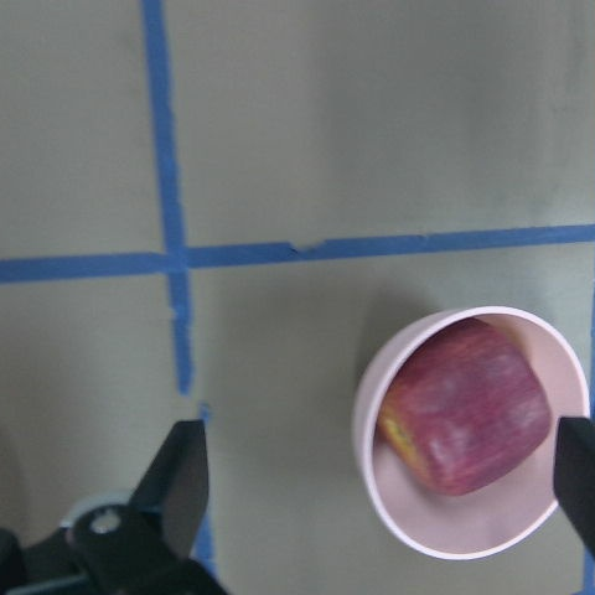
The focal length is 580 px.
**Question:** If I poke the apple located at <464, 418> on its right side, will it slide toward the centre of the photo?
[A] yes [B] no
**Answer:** A

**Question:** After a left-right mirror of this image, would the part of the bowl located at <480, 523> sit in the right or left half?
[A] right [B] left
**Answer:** B

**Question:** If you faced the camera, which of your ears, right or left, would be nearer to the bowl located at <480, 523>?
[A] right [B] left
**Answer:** B

